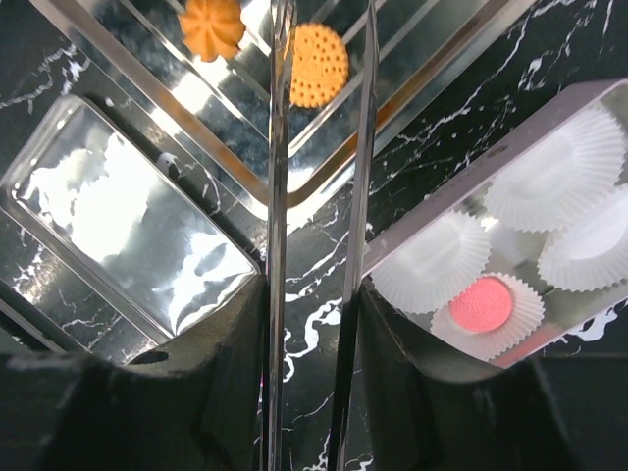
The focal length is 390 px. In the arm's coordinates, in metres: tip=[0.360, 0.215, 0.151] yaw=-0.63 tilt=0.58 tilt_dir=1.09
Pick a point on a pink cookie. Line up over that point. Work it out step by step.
Pink cookie: at (482, 303)
Spot straight below the gripper: (333, 208)
Offset right in the image: about 0.111 m
Offset up in the image: about -0.068 m
Image right, in the arm's axes = (cos(yaw), sin(yaw)) = (cos(-0.63), sin(-0.63)) = (0.808, -0.589)
Image up, in the arm's axes = (-sin(yaw), cos(yaw)) = (0.589, 0.808)
Move = offset right * image right + offset up * image up = 0.111 * (0.808, -0.589) + (-0.068) * (0.589, 0.808) = (0.050, -0.120) m
Target = tip + move = (0.360, 0.215) + (0.050, -0.120) = (0.410, 0.095) m
Length of the move = sqrt(0.050^2 + (-0.120)^2) = 0.130 m
Lined up to begin with (within 0.02 m)? 0.130 >= 0.02, so no
